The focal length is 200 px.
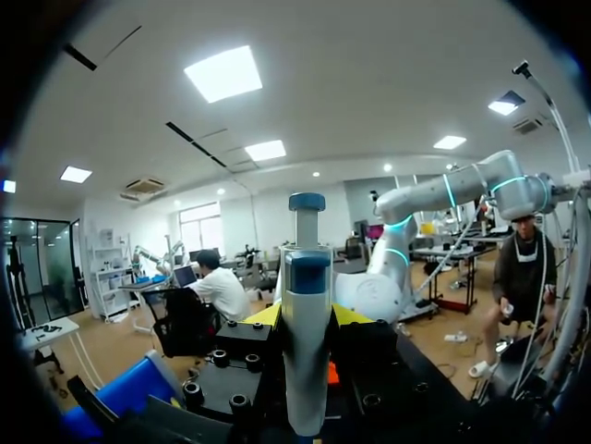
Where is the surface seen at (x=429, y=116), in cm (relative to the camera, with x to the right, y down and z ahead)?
(190.5, -176.0, 215.5)

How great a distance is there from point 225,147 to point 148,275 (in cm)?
284.8

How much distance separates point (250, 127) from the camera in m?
2.25

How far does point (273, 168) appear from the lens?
379.0cm

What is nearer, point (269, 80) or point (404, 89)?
point (269, 80)

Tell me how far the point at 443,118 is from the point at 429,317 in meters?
2.92

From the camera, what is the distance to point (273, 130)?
2493mm

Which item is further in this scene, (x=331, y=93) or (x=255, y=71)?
(x=331, y=93)

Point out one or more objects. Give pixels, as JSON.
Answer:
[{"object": "pipette", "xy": [307, 277]}]

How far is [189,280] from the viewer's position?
1.93 m

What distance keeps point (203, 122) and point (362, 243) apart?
4.45 meters

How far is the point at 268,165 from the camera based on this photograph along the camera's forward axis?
376.1cm

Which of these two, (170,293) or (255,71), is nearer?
(170,293)

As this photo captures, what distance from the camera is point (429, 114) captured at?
6.877ft

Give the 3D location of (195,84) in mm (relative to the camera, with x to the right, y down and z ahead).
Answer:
(-967, -1296, 1160)

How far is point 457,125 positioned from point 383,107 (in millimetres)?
1639

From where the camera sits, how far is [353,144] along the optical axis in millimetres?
3309

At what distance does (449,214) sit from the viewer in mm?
4531
